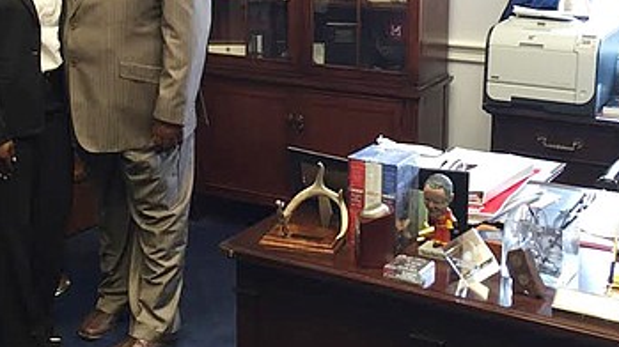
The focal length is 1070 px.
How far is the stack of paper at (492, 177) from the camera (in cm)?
257.2
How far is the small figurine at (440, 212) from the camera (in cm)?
227.1
